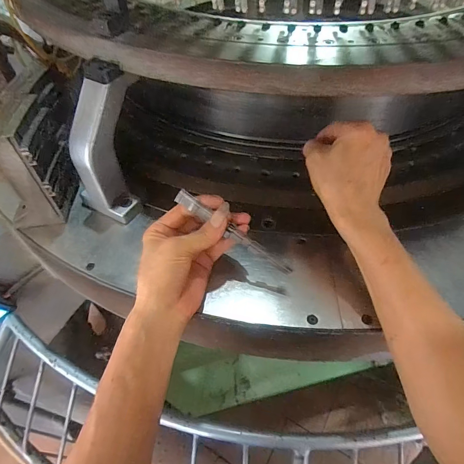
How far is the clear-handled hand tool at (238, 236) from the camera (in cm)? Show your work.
Edges: (177, 194), (287, 273)
True span across the line of sight ~ 14.1 cm
Apparent span = sqrt((287 - 177)**2 + (273 - 194)**2) = 135 px
Focal length ~ 340 px
Depth = focal length * true span / apparent span = 340 * 14.1 / 135 = 35.5 cm
